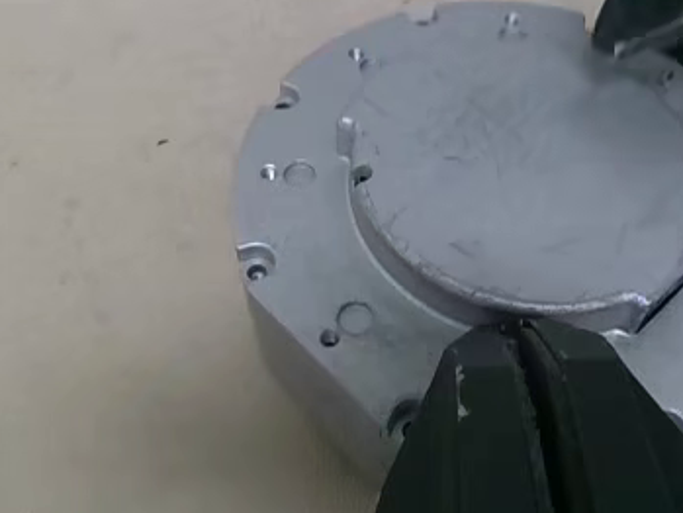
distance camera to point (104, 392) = 13.3 centimeters
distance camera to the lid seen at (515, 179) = 11.4 centimeters
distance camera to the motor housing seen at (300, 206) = 11.7 centimeters
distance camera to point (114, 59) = 17.7 centimeters
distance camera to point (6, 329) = 13.9 centimeters
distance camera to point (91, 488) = 12.4 centimeters
